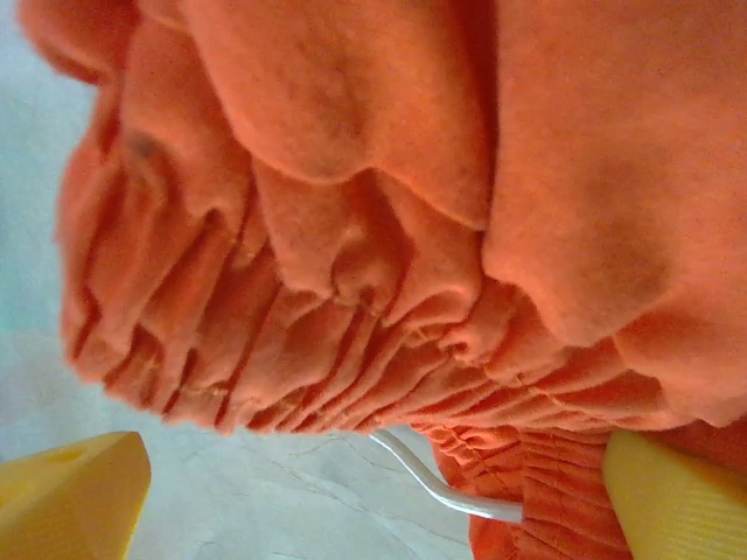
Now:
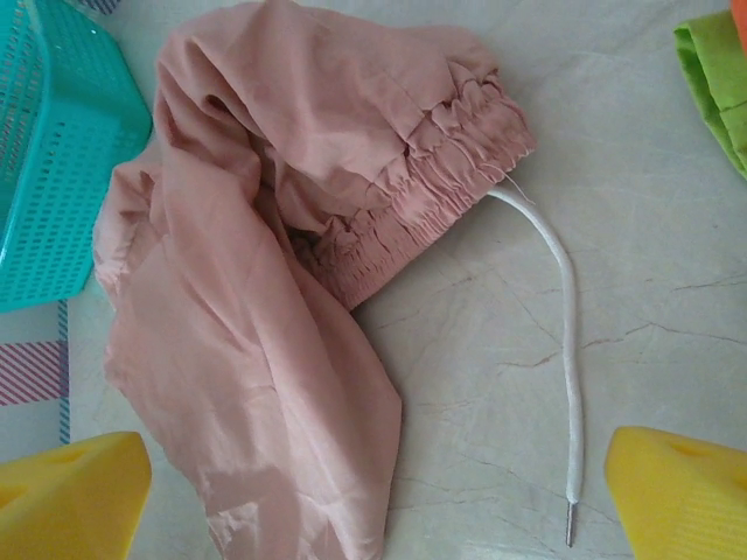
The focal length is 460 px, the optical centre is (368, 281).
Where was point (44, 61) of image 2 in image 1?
out of view
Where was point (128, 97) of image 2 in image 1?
out of view
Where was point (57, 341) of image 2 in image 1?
out of view
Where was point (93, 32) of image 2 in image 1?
out of view
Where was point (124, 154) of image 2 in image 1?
out of view
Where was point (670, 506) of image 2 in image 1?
on the gripper
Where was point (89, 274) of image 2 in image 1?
out of view
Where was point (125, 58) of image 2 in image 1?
out of view
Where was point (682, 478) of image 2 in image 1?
on the gripper
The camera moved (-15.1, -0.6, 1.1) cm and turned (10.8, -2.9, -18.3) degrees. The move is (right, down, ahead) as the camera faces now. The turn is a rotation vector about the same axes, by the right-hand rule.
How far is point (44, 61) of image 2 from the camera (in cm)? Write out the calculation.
Same point in image 1: out of view, so can't triangulate
Estimated depth ~ 38.2 cm
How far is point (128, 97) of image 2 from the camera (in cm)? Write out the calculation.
Same point in image 1: out of view, so can't triangulate
Estimated depth ~ 46.8 cm
